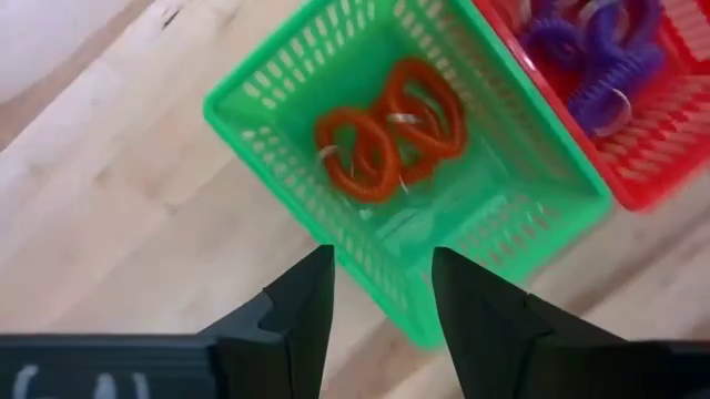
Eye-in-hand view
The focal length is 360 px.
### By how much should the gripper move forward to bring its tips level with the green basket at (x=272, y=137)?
3.4 inches forward.

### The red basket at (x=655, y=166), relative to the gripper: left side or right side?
right

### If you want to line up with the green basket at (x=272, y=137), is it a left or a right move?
It's left for the green basket at (x=272, y=137).

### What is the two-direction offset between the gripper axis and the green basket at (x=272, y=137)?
It's 2.1 inches left and 0.9 inches up in the gripper's frame.

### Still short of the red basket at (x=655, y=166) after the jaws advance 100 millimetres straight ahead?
No

